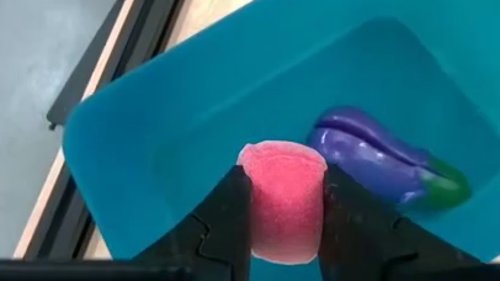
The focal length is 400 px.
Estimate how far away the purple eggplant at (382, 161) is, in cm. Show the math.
Actual size: about 6.6 cm
Edges: (318, 122), (455, 206)
Size in pixels = sqrt((455 - 318)^2 + (206 - 122)^2) = 161 px
Depth = focal length * actual size / size in pixels = 400 * 6.6 / 161 = 16.4 cm
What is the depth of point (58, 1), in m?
1.279
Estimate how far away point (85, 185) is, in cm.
14.5
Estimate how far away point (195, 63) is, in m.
0.179
